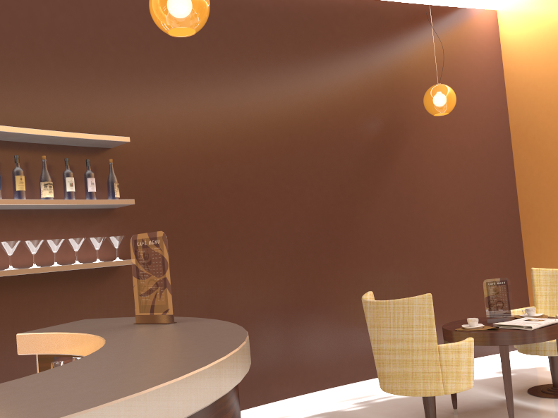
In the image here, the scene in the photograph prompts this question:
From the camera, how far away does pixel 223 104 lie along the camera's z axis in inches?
210

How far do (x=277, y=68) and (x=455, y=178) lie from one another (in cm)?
222

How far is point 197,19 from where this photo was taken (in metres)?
3.06

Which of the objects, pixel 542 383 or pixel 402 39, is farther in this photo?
pixel 402 39

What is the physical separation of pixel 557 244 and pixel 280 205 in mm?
2908

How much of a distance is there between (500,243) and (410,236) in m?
1.14

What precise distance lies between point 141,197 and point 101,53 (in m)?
1.10

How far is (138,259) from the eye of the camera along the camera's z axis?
9.56ft

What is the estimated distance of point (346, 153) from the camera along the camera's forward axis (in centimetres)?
596

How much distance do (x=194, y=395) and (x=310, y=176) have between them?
4307 mm

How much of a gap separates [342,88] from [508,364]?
2.99 metres

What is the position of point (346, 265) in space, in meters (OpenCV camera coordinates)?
(0.63, 0.53, 5.83)

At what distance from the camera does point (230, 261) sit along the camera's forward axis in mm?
5204

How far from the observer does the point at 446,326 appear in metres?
4.78

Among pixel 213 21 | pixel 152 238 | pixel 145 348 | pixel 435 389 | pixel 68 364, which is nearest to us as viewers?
pixel 68 364

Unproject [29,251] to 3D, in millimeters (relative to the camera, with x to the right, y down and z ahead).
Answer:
(-1572, 267, 3977)

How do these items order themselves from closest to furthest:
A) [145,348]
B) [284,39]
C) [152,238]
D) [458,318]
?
1. [145,348]
2. [152,238]
3. [284,39]
4. [458,318]

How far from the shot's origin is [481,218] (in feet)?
21.5

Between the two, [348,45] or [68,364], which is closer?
[68,364]

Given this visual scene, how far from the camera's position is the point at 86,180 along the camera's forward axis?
431 cm

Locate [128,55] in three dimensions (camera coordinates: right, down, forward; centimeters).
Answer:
(-115, -118, 482)

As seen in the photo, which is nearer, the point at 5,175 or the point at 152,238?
the point at 152,238

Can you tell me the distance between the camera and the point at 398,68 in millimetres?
6321
